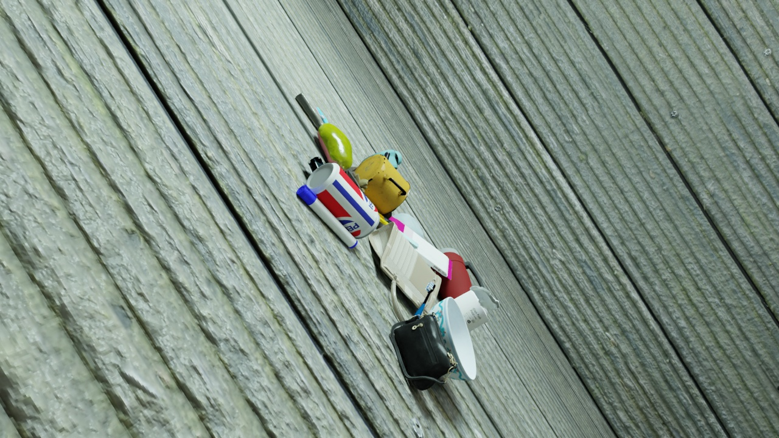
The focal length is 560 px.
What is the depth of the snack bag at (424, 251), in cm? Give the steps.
Opposite edges: (389, 219), (452, 269)
Actual span across the view ≈ 18.6 cm
Apparent span = sqrt((452 - 389)^2 + (269 - 219)^2) = 80 px
Depth = focal length * actual span / apparent span = 560 * 18.6 / 80 = 130.2 cm
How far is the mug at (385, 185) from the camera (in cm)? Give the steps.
Opposite edges: (365, 159), (400, 205)
Actual span across the view ≈ 12.5 cm
Apparent span = sqrt((400 - 365)^2 + (205 - 159)^2) = 58 px
Depth = focal length * actual span / apparent span = 560 * 12.5 / 58 = 120.7 cm
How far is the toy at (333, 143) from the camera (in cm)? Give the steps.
Opposite edges: (326, 122), (346, 169)
Actual span across the view ≈ 10.7 cm
Apparent span = sqrt((346 - 326)^2 + (169 - 122)^2) = 51 px
Depth = focal length * actual span / apparent span = 560 * 10.7 / 51 = 117.5 cm
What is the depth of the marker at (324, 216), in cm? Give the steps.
Opposite edges: (299, 187), (356, 246)
Actual span across the view ≈ 13.5 cm
Apparent span = sqrt((356 - 299)^2 + (246 - 187)^2) = 82 px
Depth = focal length * actual span / apparent span = 560 * 13.5 / 82 = 92.2 cm
